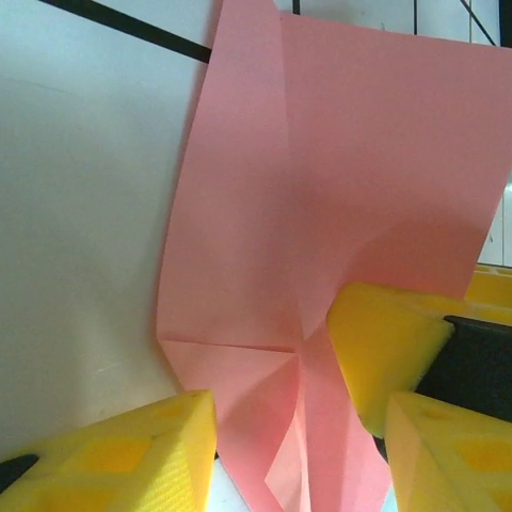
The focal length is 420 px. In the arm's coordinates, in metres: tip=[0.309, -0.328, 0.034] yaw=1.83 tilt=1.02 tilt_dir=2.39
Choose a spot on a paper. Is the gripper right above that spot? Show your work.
Paper: at (373, 186)
Going straight down, the gripper lands at: (217, 391)
Gap right in the picture: about 0.034 m
Gap up in the picture: about 0.055 m
Picture right, in the arm's axes = (cos(yaw), sin(yaw)) = (cos(1.83), sin(1.83)) = (-0.256, 0.967)
Picture up, in the arm's axes = (-sin(yaw), cos(yaw)) = (-0.967, -0.256)
Move = gap right * picture right + gap up * picture up = 0.034 * (-0.256, 0.967) + 0.055 * (-0.967, -0.256) = (-0.062, 0.019) m
Target = tip + move = (0.309, -0.328) + (-0.062, 0.019) = (0.247, -0.309) m
Distance to move = sqrt((-0.062)^2 + 0.019^2) = 0.065 m
Lined up (within 0.02 m)? 0.065 >= 0.02, so no
